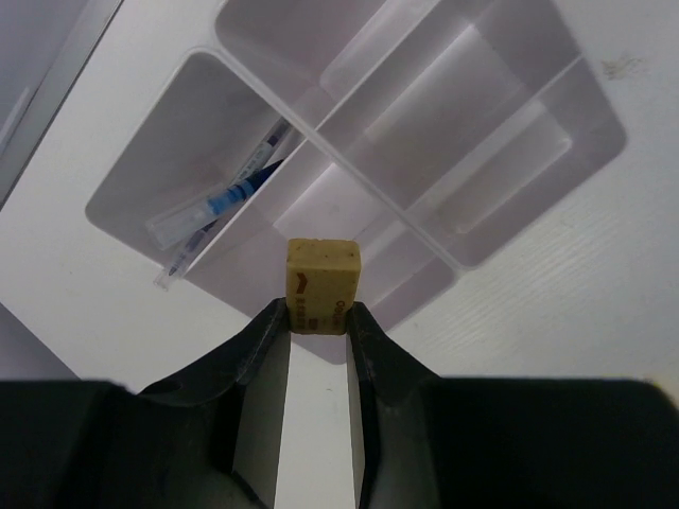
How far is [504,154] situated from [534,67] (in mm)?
52

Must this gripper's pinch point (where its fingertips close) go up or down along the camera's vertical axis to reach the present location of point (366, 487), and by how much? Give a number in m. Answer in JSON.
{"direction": "down", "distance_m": 0.025}

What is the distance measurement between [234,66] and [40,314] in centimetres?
36.2

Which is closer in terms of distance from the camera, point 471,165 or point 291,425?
point 471,165

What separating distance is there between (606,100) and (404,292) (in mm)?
150

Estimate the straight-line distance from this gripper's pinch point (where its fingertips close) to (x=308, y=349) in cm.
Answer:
9.3

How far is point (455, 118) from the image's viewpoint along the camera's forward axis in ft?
0.835

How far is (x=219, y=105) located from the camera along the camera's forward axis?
0.176 metres

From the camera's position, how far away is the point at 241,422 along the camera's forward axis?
73 millimetres

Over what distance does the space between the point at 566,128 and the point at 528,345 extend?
144mm

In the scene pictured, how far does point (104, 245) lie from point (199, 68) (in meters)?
0.249

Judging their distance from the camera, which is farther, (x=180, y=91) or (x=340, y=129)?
(x=340, y=129)

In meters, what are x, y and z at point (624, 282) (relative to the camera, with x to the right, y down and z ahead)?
(0.184, 0.014, 0.261)

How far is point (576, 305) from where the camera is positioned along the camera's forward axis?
0.893 feet

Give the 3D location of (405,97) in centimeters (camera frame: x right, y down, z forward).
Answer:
(4.4, -10.2, 25.6)

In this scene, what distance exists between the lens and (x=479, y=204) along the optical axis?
267 mm

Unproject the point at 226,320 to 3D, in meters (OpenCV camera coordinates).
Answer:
(-0.089, 0.049, 0.340)

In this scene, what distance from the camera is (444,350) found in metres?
0.303

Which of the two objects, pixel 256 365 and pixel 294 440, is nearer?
pixel 256 365

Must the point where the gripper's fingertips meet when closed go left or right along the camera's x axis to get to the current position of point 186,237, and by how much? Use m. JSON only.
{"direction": "left", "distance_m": 0.064}

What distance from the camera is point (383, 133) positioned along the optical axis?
0.867 ft

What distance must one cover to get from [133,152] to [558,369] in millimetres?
292

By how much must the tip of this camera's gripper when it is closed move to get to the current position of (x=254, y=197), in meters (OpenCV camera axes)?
(-0.030, -0.045, 0.032)

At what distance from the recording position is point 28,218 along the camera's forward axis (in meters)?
0.357

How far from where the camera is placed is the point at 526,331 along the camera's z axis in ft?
0.934

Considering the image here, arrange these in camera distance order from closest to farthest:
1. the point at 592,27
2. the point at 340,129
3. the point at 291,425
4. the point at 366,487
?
the point at 366,487 → the point at 340,129 → the point at 592,27 → the point at 291,425

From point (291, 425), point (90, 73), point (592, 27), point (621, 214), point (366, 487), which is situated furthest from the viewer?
point (291, 425)
